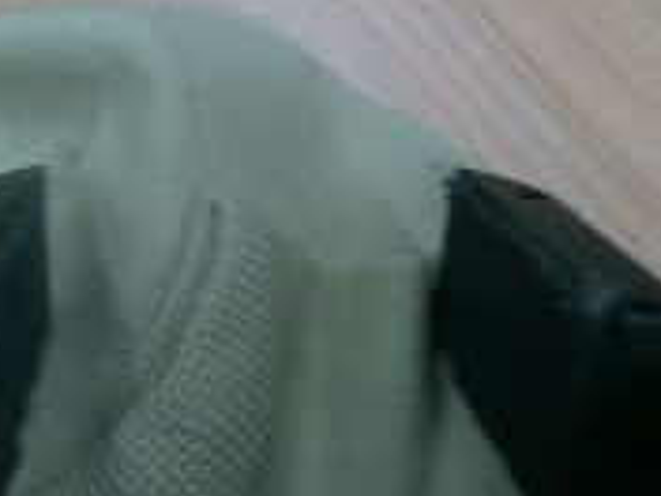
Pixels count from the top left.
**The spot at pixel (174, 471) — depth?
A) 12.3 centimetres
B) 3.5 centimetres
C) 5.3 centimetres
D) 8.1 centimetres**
D) 8.1 centimetres

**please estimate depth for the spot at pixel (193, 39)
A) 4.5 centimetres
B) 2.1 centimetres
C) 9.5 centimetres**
C) 9.5 centimetres

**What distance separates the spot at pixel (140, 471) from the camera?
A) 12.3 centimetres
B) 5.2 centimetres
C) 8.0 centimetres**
C) 8.0 centimetres

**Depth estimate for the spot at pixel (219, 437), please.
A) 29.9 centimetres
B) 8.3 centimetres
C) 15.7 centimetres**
B) 8.3 centimetres

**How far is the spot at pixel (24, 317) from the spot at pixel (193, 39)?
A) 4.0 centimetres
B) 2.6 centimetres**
A) 4.0 centimetres

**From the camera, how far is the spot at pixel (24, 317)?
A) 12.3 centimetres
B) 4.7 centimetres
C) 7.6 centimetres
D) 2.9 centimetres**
C) 7.6 centimetres

